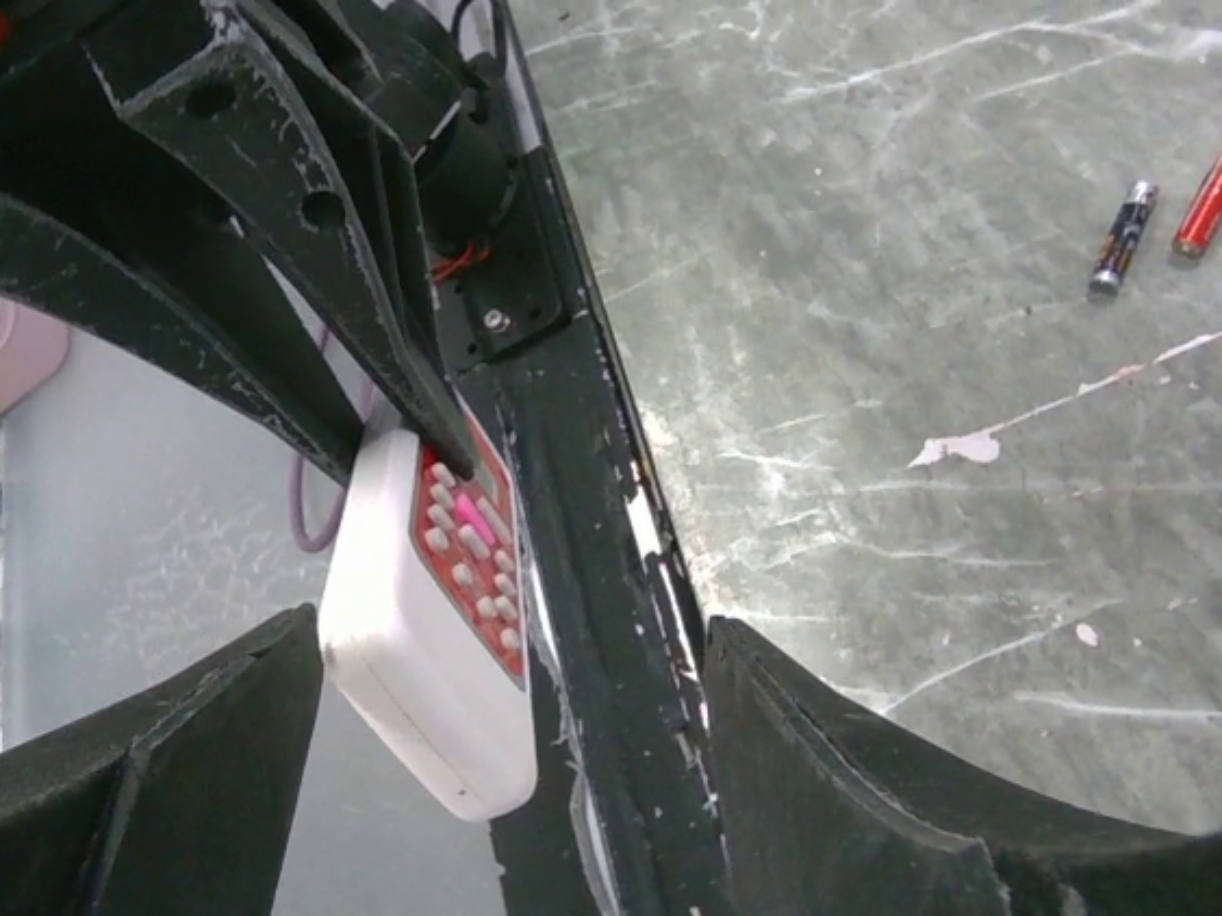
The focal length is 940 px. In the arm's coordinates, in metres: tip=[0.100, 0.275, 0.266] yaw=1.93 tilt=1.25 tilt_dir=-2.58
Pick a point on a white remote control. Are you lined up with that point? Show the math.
White remote control: pixel (422, 628)
Spot straight below the gripper: (881, 752)
Offset right in the picture ≈ -0.019 m
Offset up in the picture ≈ 0.004 m
Picture right, in the arm's axes = (cos(yaw), sin(yaw)) = (cos(1.93), sin(1.93)) = (-0.352, 0.936)
Picture up, in the arm's axes = (-sin(yaw), cos(yaw)) = (-0.936, -0.352)
Move = offset right × picture right + offset up × picture up = -0.019 × (-0.352, 0.936) + 0.004 × (-0.936, -0.352) = (0.003, -0.019) m
New position = tip + move = (0.100, 0.275) + (0.003, -0.019) = (0.103, 0.256) m
Length of the move = √(0.003² + (-0.019)²) = 0.019 m
Lined up (within 0.02 m)? 0.019 < 0.02, so yes
